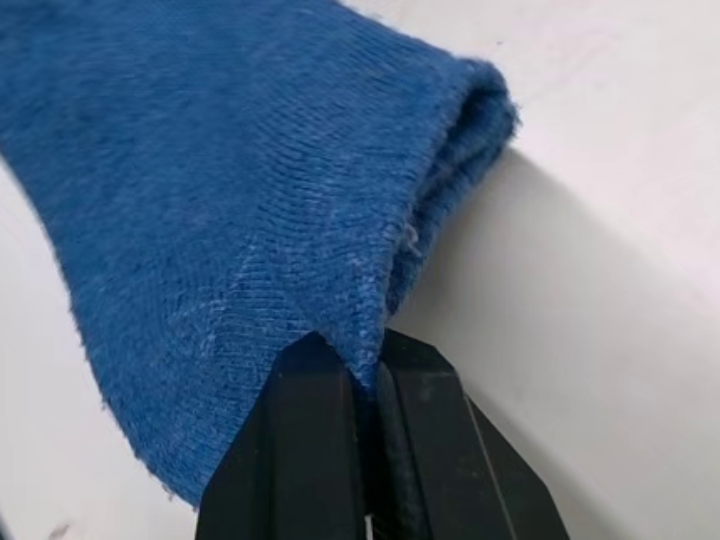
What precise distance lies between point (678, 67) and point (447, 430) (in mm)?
96

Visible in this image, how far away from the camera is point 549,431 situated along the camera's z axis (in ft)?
0.379

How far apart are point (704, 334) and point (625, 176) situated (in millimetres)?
31

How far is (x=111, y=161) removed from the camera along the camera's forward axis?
13.1 centimetres

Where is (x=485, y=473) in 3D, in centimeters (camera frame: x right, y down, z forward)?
(1.2, 2.0, 6.5)

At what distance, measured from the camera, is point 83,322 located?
125mm

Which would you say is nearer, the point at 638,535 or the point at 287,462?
the point at 287,462

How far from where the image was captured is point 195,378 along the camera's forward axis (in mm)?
107

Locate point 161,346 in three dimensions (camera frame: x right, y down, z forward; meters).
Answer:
(-0.035, 0.013, 0.113)

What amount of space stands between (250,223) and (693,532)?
8.6 centimetres

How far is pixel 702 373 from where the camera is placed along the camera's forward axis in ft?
0.371

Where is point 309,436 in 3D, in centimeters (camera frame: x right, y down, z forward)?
(-0.5, 1.7, 6.7)

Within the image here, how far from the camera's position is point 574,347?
0.118 metres

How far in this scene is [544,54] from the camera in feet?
0.450

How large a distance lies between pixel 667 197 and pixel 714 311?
22 millimetres

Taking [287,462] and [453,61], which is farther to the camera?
[453,61]

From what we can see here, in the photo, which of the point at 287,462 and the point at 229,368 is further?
the point at 229,368

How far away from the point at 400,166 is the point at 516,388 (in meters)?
0.047

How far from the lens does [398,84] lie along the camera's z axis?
0.110 metres

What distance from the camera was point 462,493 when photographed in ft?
0.207
